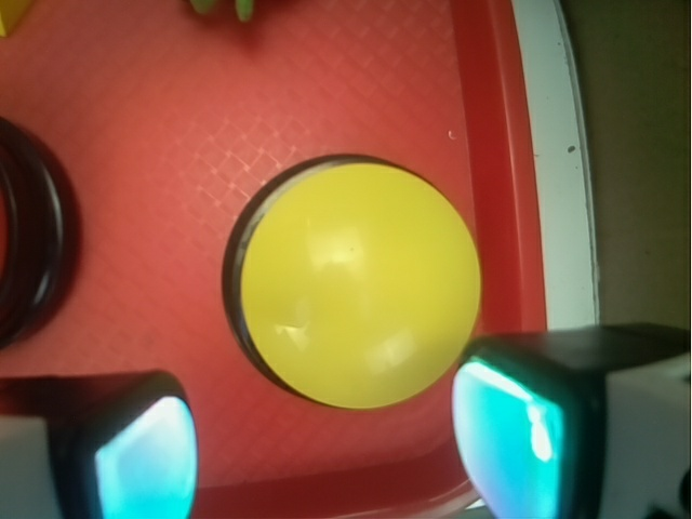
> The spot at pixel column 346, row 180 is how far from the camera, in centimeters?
10.1 centimeters
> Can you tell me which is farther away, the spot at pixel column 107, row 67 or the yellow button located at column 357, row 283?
the spot at pixel column 107, row 67
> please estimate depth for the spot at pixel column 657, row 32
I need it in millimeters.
113 millimeters
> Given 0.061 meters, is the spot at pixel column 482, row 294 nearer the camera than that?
no
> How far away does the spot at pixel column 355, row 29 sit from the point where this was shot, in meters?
0.136 meters
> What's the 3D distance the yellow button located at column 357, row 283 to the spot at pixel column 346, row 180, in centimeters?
3.0 centimeters
